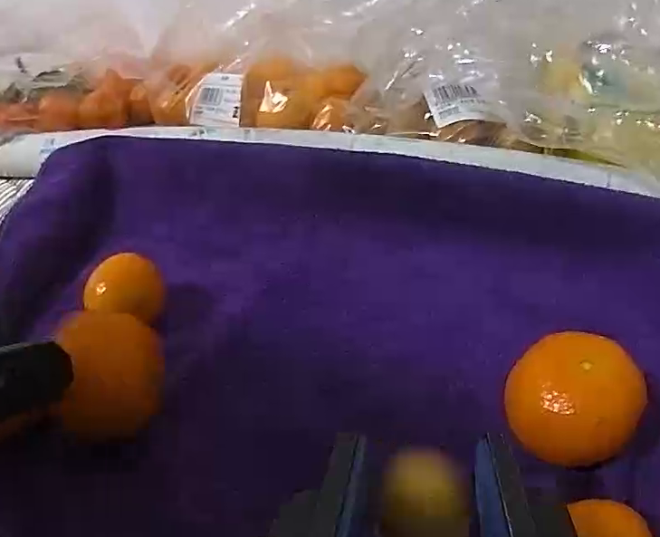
### how far between the blurred yellow-green fruit near (425, 503) and the mandarin near (575, 397)
A rough figure will do.
6 cm

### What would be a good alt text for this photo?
Orange fruits lie on a purple cloth near a gripper, with clear plastic bags of produce behind them.

### Which one is deeper in the image, the towel near (411, 253) or the blurred yellow-green fruit near (425, 503)?
the towel

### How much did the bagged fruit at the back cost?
I can't tell what it cost, because no readable price is visible in the photo.

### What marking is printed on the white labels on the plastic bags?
The labels have black barcodes printed on them.

